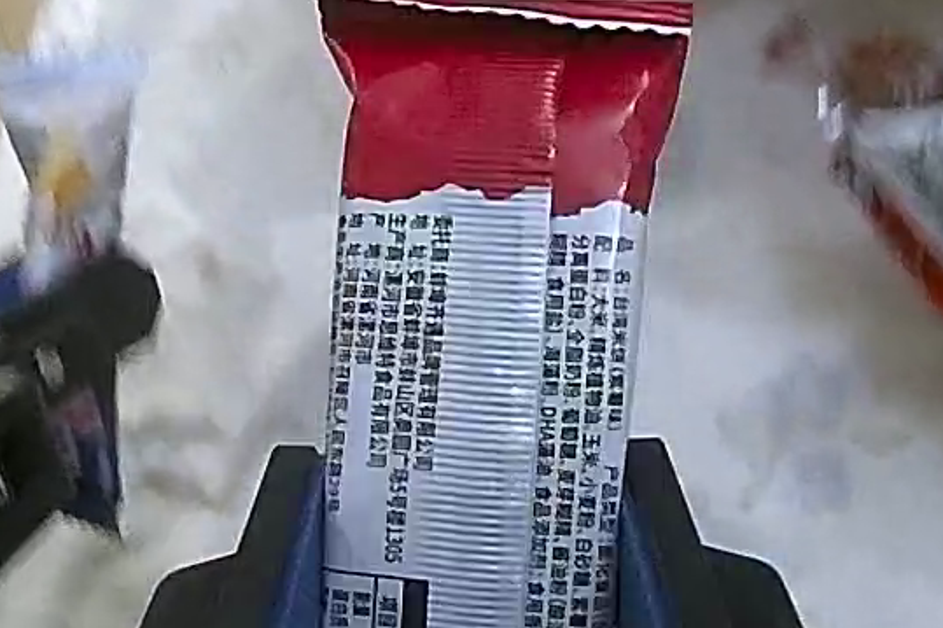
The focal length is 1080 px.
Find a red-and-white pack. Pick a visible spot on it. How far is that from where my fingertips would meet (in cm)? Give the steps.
Where the fingertips would meet: pixel (476, 498), depth ~ 12.9 cm
Red-and-white pack: pixel (506, 132), depth ~ 11.6 cm
Ahead = object depth - fingertip depth = 11.6 - 12.9 = -1.3 cm
Right of the fingertips ~ 0.3 cm
Down from the fingertips ~ -4.4 cm
Distance = sqrt(ahead**2 + right**2 + down**2) = sqrt((-1.3)**2 + 0.3**2 + (-4.4)**2) = 4.6 cm
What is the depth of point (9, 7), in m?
1.325
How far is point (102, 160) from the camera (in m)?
0.191
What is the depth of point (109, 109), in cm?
19.2
